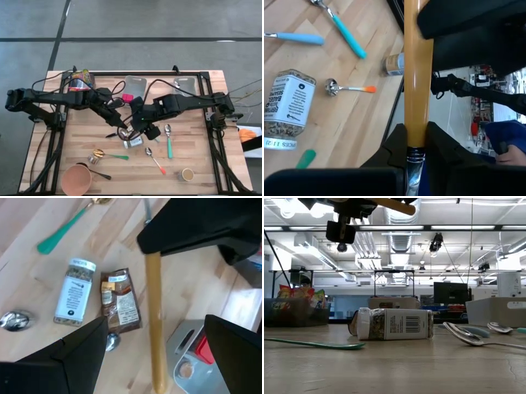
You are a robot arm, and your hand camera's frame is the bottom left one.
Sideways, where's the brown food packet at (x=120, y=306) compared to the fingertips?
Left: 0.055m
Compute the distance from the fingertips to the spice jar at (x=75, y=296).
~0.205m
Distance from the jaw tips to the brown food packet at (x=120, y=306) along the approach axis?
~0.212m
